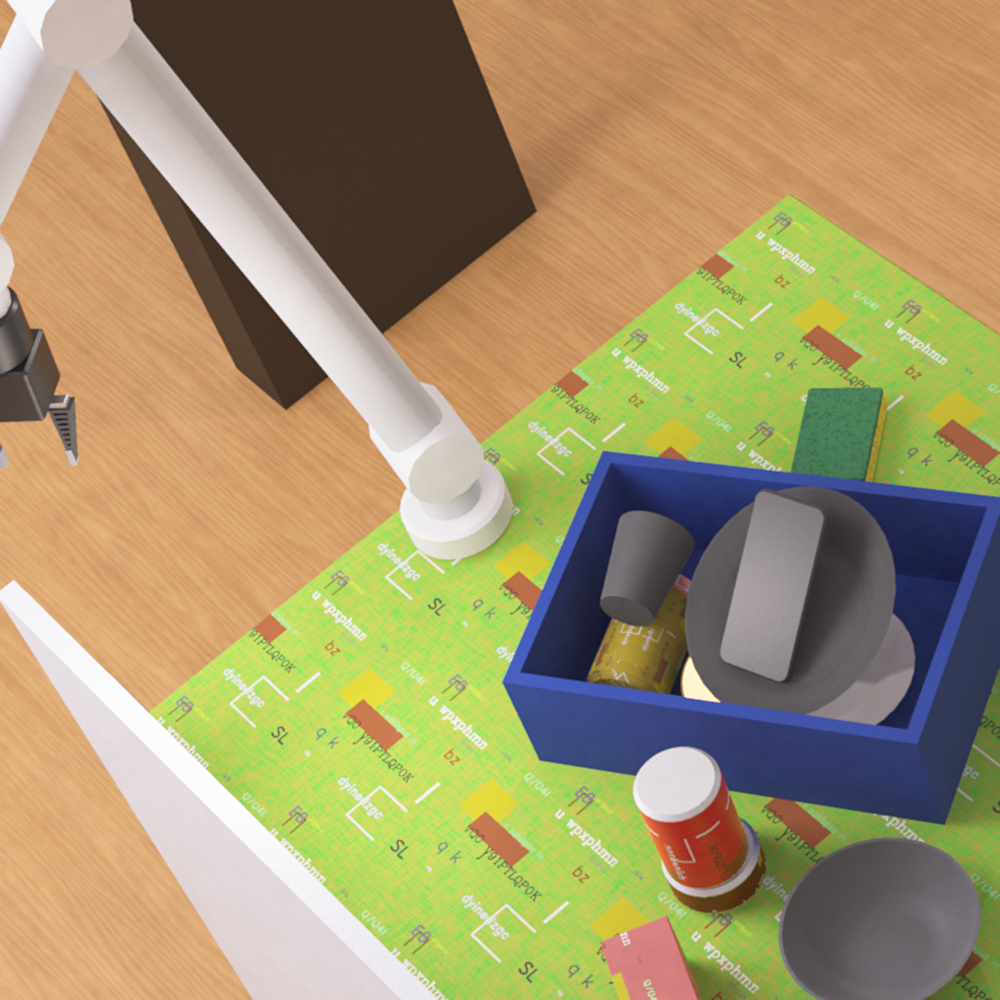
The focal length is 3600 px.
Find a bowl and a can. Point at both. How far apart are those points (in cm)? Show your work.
Bowl: pixel (879, 922), depth ≈ 298.3 cm
Can: pixel (691, 817), depth ≈ 293.5 cm
Offset across the image ≈ 18.3 cm
Depth offset = 298.3 − 293.5 = 4.8 cm
Straight-line distance = √(offset across the image² + depth offset²) = √(18.3² + 4.8²) = 18.9 cm
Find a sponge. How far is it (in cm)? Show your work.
Location: (840, 433)
Edge pixels: (801, 422), (880, 439)
Span in the image = √((880 − 801)² + (439 − 422)²) = 81 px
True span ≈ 7.6 cm
Depth = focal length × true span / span in the image = 3600 × 7.6 / 81 = 337.8 cm
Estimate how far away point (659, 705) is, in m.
3.04
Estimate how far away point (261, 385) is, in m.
4.43
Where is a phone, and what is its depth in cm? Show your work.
Location: (774, 585)
Edge pixels: (753, 673), (794, 498)
Span in the image = √((794 − 753)² + (673 − 498)²) = 180 px
True span ≈ 15.6 cm
Depth = focal length × true span / span in the image = 3600 × 15.6 / 180 = 312.0 cm
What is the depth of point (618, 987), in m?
2.94
